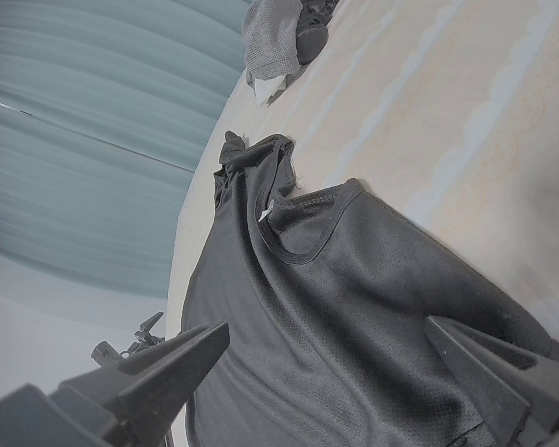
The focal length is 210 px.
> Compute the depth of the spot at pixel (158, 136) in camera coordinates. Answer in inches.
55.2 in
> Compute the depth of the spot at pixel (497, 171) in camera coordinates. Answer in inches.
2.5 in
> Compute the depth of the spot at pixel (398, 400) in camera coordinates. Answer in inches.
2.9 in
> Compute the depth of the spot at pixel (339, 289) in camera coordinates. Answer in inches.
4.9 in
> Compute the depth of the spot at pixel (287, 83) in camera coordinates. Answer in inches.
12.0 in
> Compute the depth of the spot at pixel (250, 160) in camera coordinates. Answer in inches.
11.5 in
